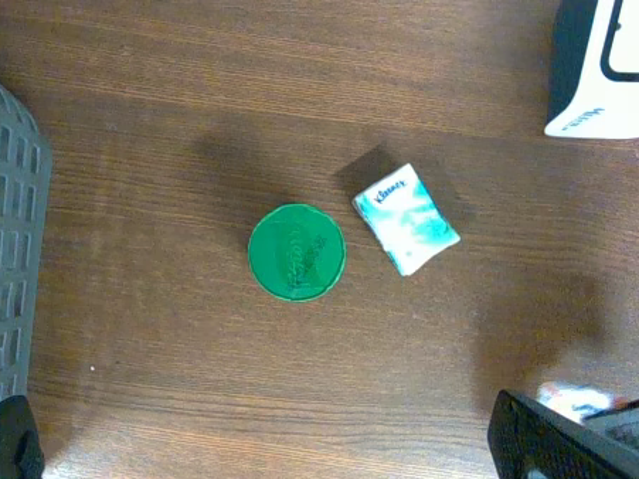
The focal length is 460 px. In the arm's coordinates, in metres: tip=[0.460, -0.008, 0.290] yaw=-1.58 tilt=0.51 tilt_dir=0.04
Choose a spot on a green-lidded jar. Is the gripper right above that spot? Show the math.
Green-lidded jar: at (298, 247)
Going straight down, the gripper lands at: (275, 313)
Gap right in the picture ≈ 0.016 m
Gap up in the picture ≈ 0.051 m
Picture right, in the arm's axes = (cos(yaw), sin(yaw)) = (cos(-1.58), sin(-1.58)) = (-0.009, -1.000)
Picture up, in the arm's axes = (-sin(yaw), cos(yaw)) = (1.000, -0.009)
Move = gap right · picture right + gap up · picture up = 0.016 · (-0.009, -1.000) + 0.051 · (1.000, -0.009) = (0.051, -0.016) m
New position = tip + move = (0.460, -0.008) + (0.051, -0.016) = (0.511, -0.024) m
Length of the move = √(0.051² + (-0.016)²) = 0.053 m
Lined up (within 0.02 m)? 0.053 ≥ 0.02, so no
